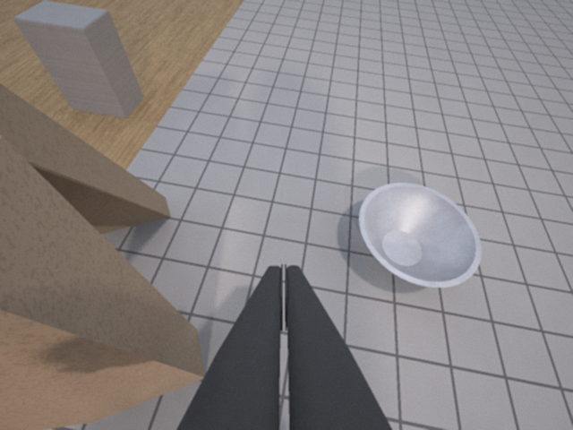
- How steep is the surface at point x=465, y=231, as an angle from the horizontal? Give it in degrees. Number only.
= 62
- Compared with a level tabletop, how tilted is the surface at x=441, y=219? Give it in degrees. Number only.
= 52
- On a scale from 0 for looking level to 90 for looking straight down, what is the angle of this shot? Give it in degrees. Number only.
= 56
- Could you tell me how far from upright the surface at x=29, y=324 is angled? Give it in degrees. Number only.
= 0
